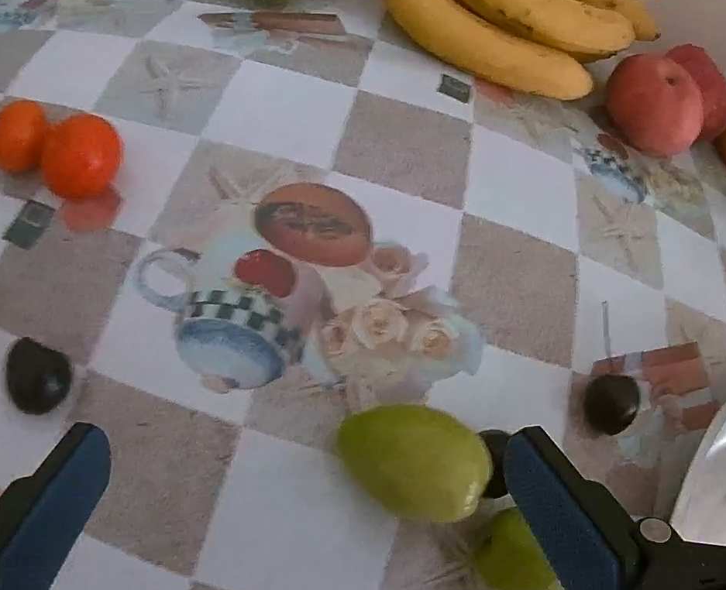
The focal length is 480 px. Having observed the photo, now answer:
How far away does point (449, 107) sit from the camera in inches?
9.91

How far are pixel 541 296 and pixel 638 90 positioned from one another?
16.8 cm

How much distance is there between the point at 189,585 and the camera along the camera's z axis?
13.8 centimetres

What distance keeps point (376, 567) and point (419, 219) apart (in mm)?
150

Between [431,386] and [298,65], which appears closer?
[431,386]

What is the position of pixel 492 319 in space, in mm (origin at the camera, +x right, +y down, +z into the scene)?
(57, 11, 205)

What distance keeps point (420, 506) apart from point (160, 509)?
91mm

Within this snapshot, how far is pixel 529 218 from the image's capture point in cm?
23.0

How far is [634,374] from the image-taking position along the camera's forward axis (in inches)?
8.23

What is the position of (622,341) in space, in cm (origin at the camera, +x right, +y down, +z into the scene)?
(13.2, 2.3, 21.5)

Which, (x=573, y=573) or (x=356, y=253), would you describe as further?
(x=356, y=253)

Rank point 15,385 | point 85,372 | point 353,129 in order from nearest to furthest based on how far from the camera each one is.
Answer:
point 15,385 < point 85,372 < point 353,129

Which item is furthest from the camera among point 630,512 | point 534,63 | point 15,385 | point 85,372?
point 534,63

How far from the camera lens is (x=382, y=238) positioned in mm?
210

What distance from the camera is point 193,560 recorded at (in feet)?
0.467

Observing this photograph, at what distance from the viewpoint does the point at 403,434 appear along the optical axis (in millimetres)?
146

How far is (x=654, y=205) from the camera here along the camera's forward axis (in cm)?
26.1

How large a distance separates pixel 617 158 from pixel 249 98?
0.230m

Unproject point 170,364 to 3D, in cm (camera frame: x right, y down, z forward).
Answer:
(-7.3, 2.7, 17.0)

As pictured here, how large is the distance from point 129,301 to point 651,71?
1.084ft

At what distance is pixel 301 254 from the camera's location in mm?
200

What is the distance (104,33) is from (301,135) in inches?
6.02
